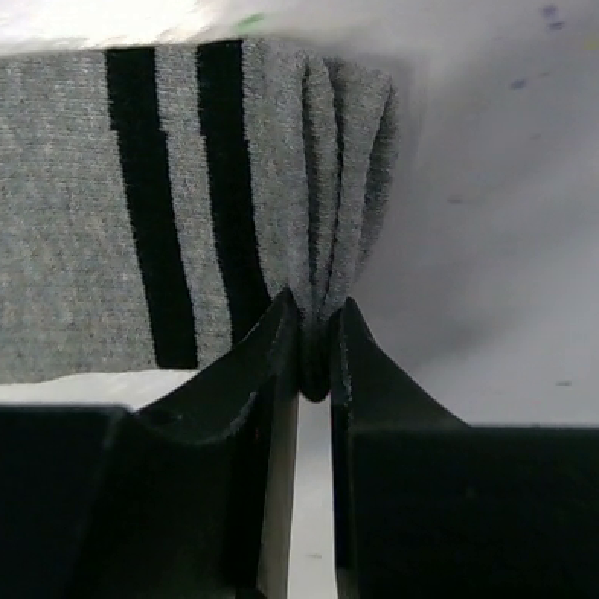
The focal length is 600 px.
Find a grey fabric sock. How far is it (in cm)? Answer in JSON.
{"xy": [26, 252], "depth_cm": 14.4}
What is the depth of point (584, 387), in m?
0.17
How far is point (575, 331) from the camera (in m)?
0.16
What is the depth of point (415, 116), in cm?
14.1
